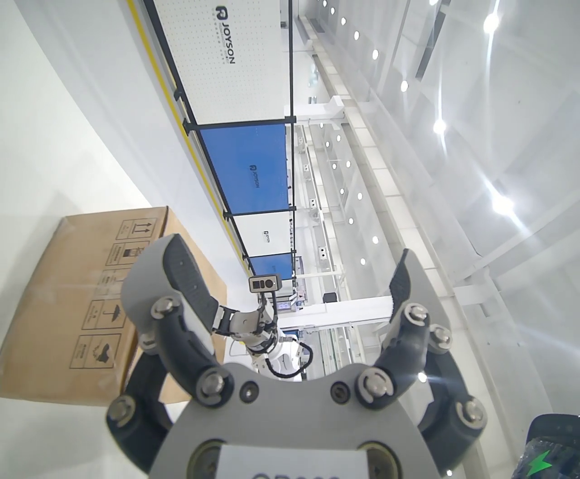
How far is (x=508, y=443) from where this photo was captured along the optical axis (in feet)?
12.473

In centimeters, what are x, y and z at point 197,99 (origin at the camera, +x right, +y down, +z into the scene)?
(-96.8, -137.0, 206.0)

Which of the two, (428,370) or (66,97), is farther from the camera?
(66,97)

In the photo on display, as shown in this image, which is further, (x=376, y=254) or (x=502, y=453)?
(x=376, y=254)

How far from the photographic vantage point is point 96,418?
307 millimetres

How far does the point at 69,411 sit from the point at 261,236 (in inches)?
149.39

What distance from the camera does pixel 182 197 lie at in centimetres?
210.3

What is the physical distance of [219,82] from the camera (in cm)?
195.7

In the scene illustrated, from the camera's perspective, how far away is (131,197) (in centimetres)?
45.9

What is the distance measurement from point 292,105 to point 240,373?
2.571 meters

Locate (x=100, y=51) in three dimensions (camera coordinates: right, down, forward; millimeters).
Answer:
(-1108, -1060, 1098)

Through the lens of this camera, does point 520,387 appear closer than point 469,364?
Yes

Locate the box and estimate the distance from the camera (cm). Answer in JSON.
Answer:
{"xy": [89, 295], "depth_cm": 23.4}

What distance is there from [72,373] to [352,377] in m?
0.281

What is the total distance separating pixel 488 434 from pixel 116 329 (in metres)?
6.926

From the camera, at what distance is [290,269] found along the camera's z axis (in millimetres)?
5209

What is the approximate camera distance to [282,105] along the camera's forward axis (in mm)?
2183

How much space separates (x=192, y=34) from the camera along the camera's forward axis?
5.388 ft
